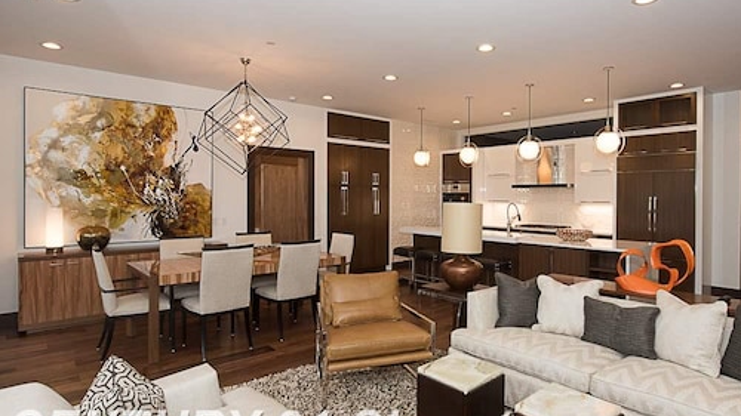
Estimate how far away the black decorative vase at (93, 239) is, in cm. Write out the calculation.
Edge pixels: (76, 238), (111, 238)
Actual size ≈ 36.5 cm
Apparent size = 111 - 76 = 35 px
Focal length ≈ 470 px
Distance from the camera = focal length * actual size / apparent size = 470 * 36.5 / 35 = 490.1 cm
